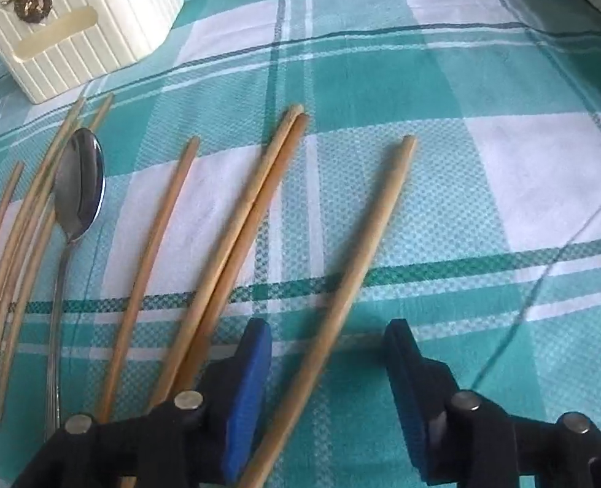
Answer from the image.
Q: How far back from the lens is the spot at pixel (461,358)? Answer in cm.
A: Depth: 11.7 cm.
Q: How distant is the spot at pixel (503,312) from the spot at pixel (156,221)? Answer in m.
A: 0.153 m or so.
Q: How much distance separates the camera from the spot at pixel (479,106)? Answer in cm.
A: Depth: 17.0 cm.
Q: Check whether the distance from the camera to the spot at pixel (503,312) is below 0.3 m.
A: Yep
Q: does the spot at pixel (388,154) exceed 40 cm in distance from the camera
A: Nope
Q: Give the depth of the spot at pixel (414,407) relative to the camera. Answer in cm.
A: That's 8.1 cm.
